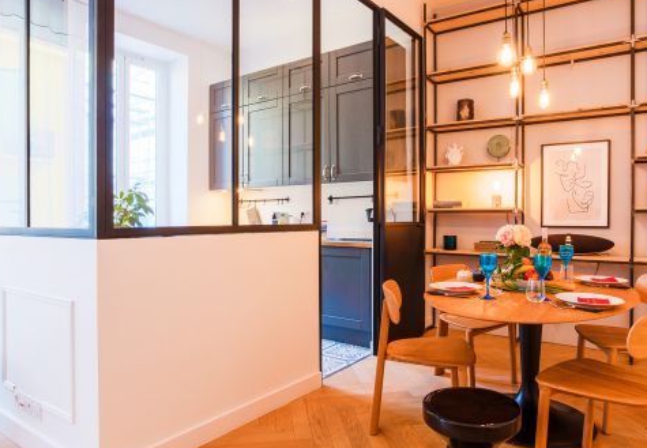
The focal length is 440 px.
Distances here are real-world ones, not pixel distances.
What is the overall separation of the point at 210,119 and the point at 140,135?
56cm

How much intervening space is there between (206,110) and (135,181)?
2.83 ft

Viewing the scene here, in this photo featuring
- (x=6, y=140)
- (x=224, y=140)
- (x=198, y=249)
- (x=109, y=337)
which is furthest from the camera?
(x=224, y=140)

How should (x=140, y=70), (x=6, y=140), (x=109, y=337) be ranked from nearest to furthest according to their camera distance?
(x=109, y=337) < (x=6, y=140) < (x=140, y=70)

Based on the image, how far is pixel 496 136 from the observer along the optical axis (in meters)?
4.04

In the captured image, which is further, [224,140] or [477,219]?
[477,219]

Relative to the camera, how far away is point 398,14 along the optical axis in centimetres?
382

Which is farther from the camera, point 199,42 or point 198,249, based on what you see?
point 199,42

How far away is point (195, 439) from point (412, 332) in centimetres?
219

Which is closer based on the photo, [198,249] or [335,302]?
[198,249]

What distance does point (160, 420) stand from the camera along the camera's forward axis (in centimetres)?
204

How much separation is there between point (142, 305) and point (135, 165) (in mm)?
1843

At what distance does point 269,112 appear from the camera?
429 cm

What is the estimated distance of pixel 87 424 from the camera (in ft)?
6.12

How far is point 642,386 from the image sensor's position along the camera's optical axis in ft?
5.62

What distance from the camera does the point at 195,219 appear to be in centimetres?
231

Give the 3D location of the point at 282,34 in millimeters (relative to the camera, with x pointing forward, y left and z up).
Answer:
(3868, 358, 1674)

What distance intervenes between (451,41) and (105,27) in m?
3.43

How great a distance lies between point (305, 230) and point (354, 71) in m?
1.70

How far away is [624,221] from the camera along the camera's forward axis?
350 cm

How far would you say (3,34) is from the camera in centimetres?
262

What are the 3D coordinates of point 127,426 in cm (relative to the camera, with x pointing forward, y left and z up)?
(191, 84, -87)

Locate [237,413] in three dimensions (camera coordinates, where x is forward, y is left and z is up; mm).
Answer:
(2381, 459, -1017)
